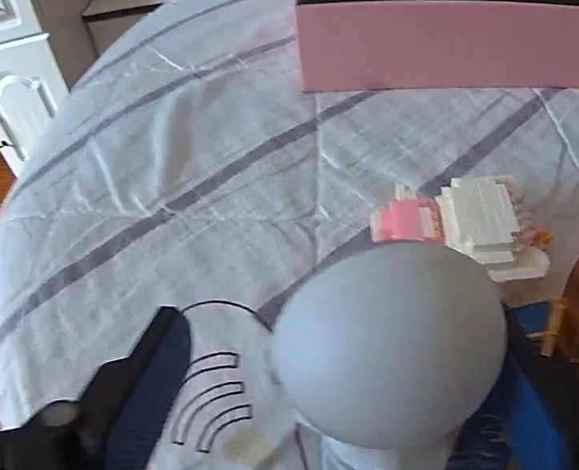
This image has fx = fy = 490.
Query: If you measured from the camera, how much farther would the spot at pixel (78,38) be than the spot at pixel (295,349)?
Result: approximately 887 millimeters
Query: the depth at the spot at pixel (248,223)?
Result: approximately 177 millimeters
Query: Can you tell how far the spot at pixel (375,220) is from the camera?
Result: approximately 156 millimeters
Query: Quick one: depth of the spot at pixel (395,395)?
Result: approximately 82 millimeters
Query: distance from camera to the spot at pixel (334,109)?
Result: approximately 215 millimeters
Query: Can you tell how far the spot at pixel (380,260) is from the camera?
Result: approximately 89 millimeters
